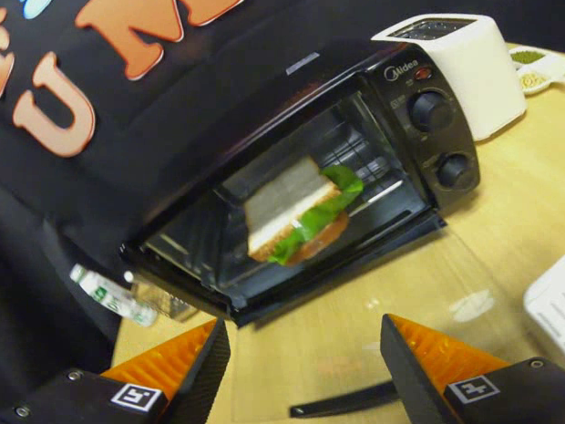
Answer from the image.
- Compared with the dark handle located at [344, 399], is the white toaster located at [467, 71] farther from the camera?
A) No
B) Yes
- B)
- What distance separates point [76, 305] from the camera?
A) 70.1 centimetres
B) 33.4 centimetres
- A)
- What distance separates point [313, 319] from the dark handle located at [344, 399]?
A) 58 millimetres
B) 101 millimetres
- B)
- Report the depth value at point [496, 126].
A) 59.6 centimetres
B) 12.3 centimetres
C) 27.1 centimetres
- C)
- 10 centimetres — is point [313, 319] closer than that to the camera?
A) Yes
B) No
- B)
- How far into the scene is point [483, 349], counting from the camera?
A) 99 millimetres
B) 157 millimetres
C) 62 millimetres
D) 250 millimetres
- B)
